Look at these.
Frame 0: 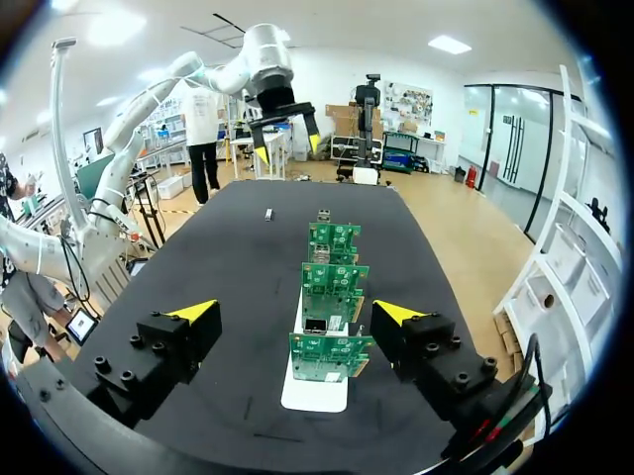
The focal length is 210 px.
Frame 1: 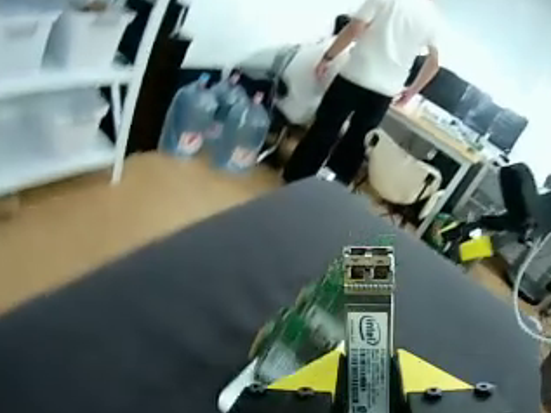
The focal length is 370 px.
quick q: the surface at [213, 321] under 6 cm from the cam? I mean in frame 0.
No.
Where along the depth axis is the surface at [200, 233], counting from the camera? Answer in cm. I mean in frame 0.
Estimated at 50.8 cm.
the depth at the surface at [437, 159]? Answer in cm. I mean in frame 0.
390.0 cm from the camera.
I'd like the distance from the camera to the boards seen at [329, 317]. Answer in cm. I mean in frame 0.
Depth: 24.1 cm.
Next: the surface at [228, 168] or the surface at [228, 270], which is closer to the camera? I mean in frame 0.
The surface at [228, 270], I think.
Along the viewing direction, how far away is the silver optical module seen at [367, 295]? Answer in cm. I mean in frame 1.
The camera is 10.5 cm from the silver optical module seen at [367, 295].
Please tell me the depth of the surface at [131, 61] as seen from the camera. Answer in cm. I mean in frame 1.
Depth: 156.3 cm.
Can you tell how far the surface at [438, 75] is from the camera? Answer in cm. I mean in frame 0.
Depth: 288.1 cm.
